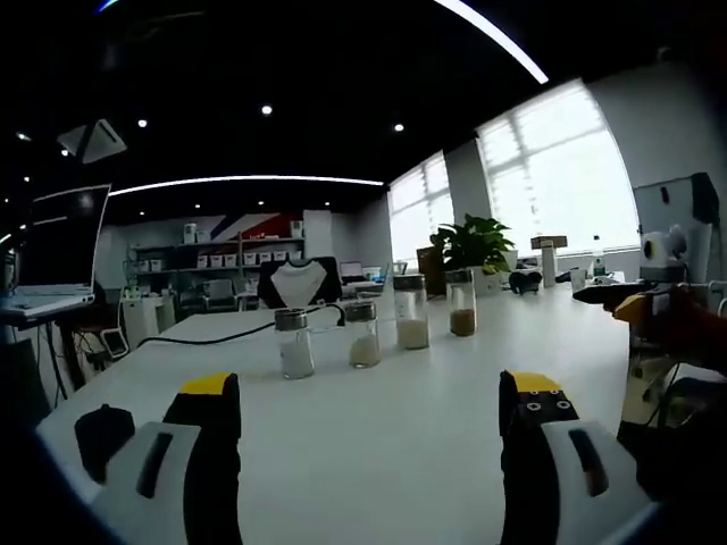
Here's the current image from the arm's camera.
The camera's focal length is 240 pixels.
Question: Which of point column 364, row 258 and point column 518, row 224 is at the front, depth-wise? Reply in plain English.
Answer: Point column 518, row 224, it seems.

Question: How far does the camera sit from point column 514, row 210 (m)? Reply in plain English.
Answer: It's roughly 2.24 m from the lens.

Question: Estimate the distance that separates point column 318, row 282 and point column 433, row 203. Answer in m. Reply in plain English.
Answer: Best guess: 2.73 m.

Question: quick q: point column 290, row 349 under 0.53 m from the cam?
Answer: Yes.

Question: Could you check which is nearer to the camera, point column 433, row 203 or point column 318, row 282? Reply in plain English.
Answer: Point column 318, row 282, I think.

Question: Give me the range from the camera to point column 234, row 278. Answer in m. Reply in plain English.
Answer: 4.30 m or so.

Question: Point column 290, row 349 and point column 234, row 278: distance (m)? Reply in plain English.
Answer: Looks like 4.83 m.

